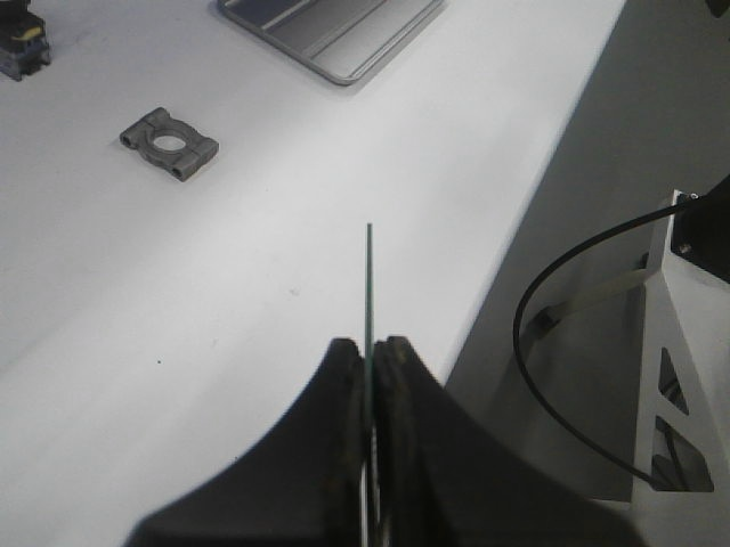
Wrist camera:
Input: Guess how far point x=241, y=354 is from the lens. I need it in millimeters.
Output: 321 mm.
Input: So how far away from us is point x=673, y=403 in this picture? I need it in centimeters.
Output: 49.8 cm.
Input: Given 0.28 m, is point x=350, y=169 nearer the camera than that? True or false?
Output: False.
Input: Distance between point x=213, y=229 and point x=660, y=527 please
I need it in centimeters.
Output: 47.9 cm.
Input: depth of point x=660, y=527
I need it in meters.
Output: 0.514 m.
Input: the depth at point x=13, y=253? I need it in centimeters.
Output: 31.7 cm.
